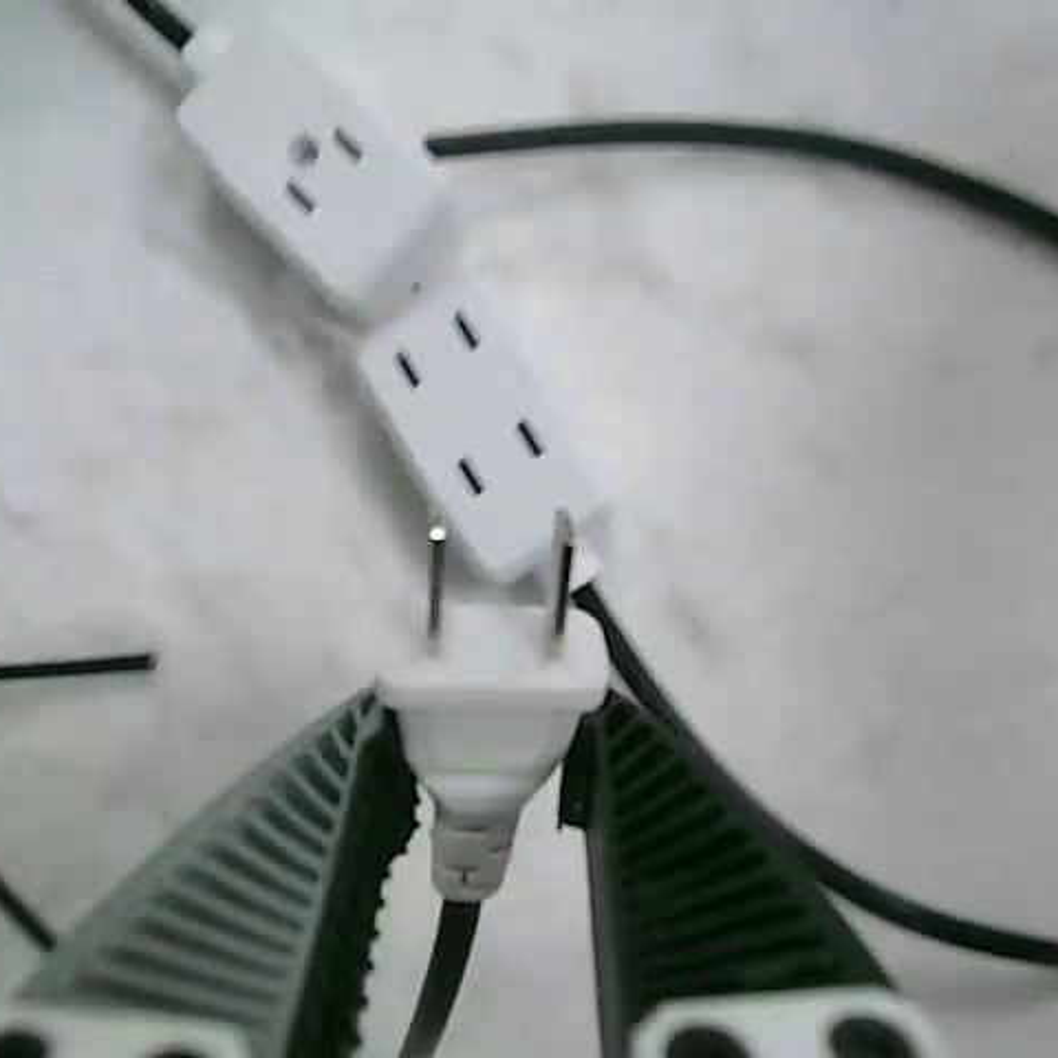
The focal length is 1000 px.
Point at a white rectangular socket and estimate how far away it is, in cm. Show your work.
Position in the image: (477, 430)
Endpoints: (412, 470), (541, 399)
Size in the image = sqrt((541 - 412)**2 + (470 - 399)**2) = 147 px
Actual size ~ 2.6 cm
Depth = focal length * actual size / size in the image = 1000 * 2.6 / 147 = 17.7 cm
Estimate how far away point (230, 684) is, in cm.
19.4
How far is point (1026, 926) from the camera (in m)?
0.178
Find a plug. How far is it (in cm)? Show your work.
Position in the image: (490, 693)
Endpoints: (400, 728), (606, 670)
Size in the image = sqrt((606 - 400)**2 + (728 - 670)**2) = 214 px
Actual size ~ 2.5 cm
Depth = focal length * actual size / size in the image = 1000 * 2.5 / 214 = 11.7 cm
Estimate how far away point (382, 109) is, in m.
0.197
